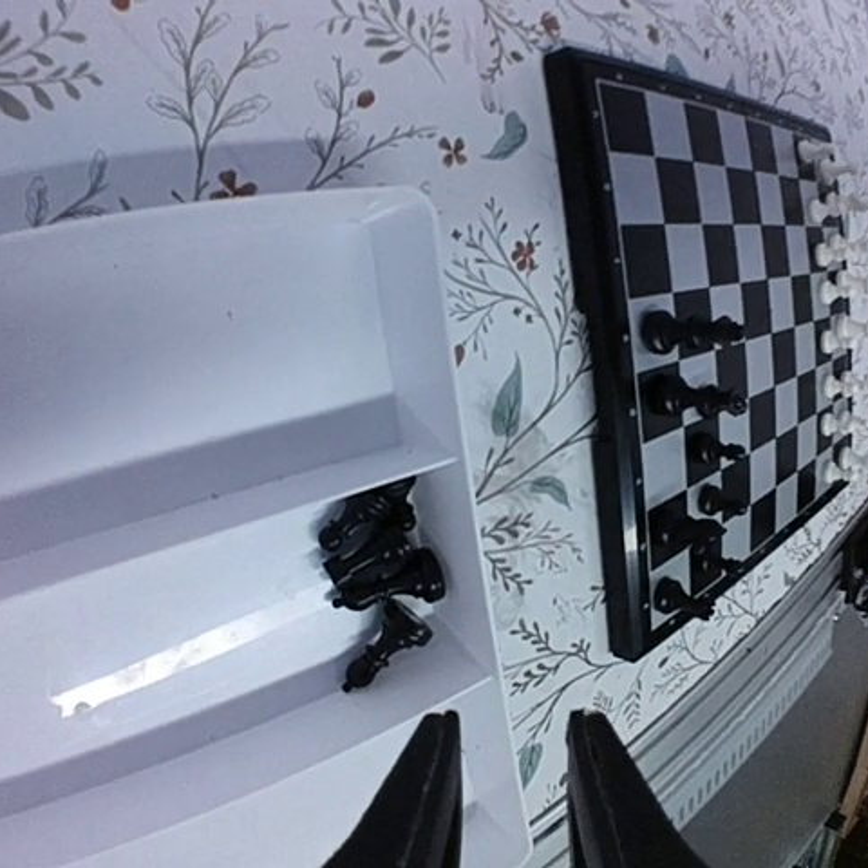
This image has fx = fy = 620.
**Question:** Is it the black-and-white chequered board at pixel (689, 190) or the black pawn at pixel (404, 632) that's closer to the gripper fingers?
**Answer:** the black pawn

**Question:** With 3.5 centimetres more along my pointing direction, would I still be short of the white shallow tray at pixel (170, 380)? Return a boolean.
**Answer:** true

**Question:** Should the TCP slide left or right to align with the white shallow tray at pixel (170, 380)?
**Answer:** left

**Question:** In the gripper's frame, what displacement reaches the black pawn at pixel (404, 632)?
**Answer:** 3.8 centimetres left, 6.2 centimetres down and 8.8 centimetres forward

